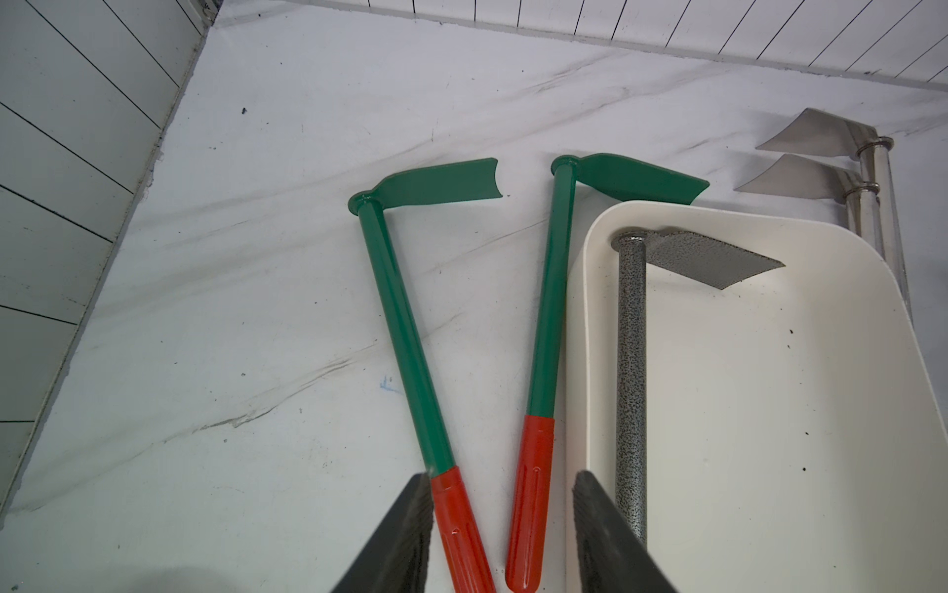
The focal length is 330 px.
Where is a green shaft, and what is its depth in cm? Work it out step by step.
Position in the image: (406, 340)
Opposite edges: (366, 199), (442, 473)
Apparent size = √((442 − 366)² + (473 − 199)²) = 284 px
Real size ≈ 22.1 cm
Depth = focal length × real size ÷ apparent size = 330 × 22.1 ÷ 284 = 25.7 cm
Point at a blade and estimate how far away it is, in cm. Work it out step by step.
Position in the image: (623, 178)
Opposite edges: (579, 166), (694, 199)
Apparent size = √((694 − 579)² + (199 − 166)²) = 120 px
Real size ≈ 10.7 cm
Depth = focal length × real size ÷ apparent size = 330 × 10.7 ÷ 120 = 29.4 cm
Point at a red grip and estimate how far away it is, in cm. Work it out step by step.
Position in the image: (465, 554)
Opposite edges: (441, 538), (477, 528)
Apparent size = √((477 − 441)² + (538 − 528)²) = 37 px
Real size ≈ 2.5 cm
Depth = focal length × real size ÷ apparent size = 330 × 2.5 ÷ 37 = 22.3 cm
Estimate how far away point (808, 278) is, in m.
0.31
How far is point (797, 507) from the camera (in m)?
0.27
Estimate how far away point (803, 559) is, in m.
0.26
